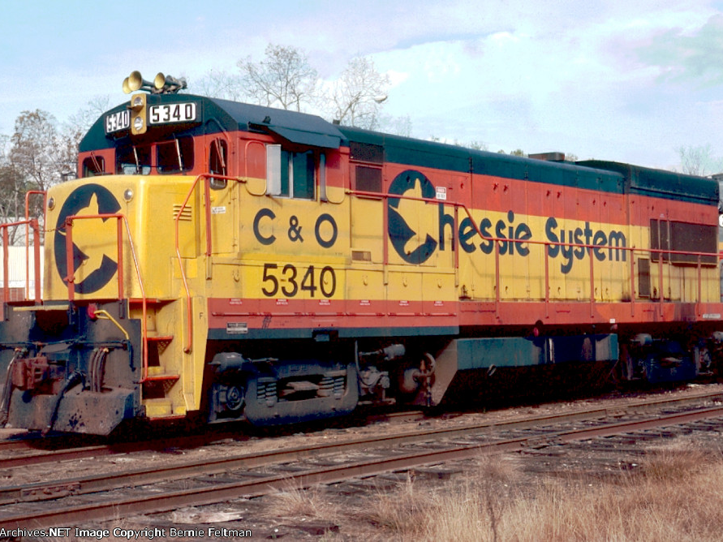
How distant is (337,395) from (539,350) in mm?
3781

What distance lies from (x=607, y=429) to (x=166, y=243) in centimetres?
530

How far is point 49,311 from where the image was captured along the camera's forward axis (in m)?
9.23

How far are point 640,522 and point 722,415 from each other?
261 inches

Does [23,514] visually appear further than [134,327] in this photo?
No

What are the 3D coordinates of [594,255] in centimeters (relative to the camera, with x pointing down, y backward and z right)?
(-25, -1424, 370)

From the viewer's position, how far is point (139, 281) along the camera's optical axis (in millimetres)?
8874

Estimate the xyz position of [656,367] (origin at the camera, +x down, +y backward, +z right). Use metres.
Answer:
(1.61, -14.86, 4.90)

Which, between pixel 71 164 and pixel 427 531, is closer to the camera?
pixel 427 531

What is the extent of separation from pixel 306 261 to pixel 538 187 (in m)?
5.23

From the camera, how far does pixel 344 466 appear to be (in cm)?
759

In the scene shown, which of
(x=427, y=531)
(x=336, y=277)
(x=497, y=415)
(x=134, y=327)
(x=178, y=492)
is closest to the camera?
(x=427, y=531)

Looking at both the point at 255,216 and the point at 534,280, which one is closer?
the point at 255,216

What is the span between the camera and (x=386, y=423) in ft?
37.1

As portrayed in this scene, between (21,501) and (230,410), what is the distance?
3.02 m

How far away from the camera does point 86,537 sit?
5382mm

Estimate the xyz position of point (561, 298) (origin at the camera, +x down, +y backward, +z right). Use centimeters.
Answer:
(41, -1363, 304)

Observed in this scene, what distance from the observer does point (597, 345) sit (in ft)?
44.8

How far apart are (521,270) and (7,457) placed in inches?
299

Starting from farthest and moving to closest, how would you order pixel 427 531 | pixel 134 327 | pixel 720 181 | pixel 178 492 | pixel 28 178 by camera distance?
pixel 28 178 → pixel 720 181 → pixel 134 327 → pixel 178 492 → pixel 427 531

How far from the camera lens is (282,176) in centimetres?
973

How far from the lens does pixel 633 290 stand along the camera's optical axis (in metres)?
14.2

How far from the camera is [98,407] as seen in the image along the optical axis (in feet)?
27.5
